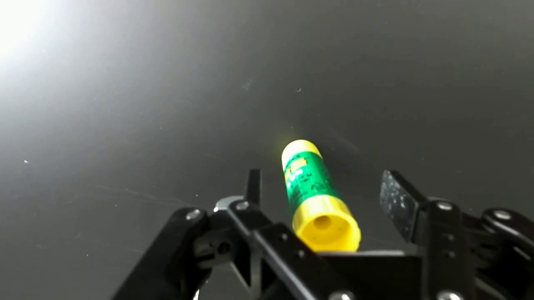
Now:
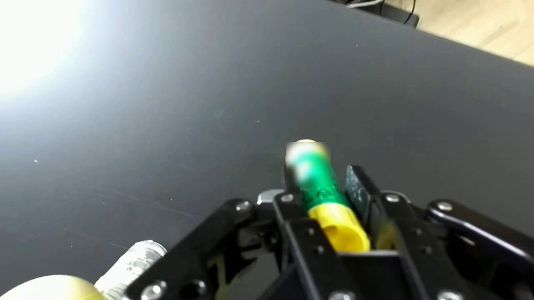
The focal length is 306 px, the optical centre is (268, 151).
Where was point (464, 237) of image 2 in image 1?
on the gripper
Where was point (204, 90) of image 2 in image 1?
[225, 54]
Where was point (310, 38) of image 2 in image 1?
out of view
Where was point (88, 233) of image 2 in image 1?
[103, 239]
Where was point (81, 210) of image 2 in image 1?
[90, 214]
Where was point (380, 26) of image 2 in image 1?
out of view
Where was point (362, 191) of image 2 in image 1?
on the gripper
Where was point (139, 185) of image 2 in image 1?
[155, 181]
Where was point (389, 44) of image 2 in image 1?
out of view
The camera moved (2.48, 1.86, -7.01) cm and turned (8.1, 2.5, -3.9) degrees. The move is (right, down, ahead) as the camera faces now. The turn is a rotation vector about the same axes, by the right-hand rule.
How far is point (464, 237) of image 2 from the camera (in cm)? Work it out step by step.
Match in image 1: it moves with the camera, so can't triangulate
Depth ≈ 10.9 cm
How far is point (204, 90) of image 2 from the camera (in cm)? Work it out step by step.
Match in image 1: (225, 54)
Lens distortion: small
Corrected for the turn = (225, 54) rotated by (-8.1, -2.5, 3.9) degrees = (218, 96)
Parallax in x = 218 − 204 = 14 px
Pixels from centre = 218 − 268 = -50 px
Depth = (focal length × move right − pixels from centre × move ahead) ÷ parallax = (306 × 2.48 − (-50) × (-7.01)) ÷ 14 = (758.88 − 350.5) ÷ 14 = 408.38 ÷ 14 = 29.2 cm
